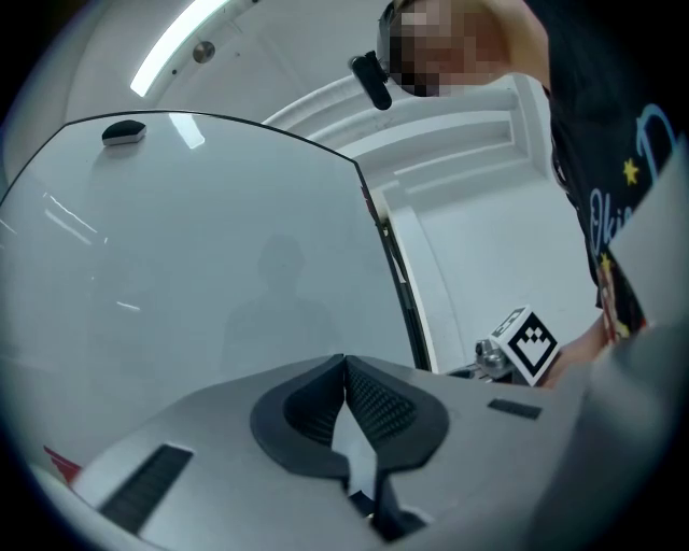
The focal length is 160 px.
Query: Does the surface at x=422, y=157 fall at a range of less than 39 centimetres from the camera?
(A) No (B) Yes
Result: (A) No
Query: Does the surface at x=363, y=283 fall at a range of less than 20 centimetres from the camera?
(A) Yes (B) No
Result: (B) No
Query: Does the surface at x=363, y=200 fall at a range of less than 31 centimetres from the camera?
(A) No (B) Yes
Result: (A) No
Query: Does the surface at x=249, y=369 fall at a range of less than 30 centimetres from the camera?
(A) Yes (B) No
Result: (A) Yes
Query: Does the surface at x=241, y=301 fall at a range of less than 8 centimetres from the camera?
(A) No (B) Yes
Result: (A) No
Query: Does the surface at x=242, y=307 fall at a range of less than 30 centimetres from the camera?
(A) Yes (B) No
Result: (A) Yes
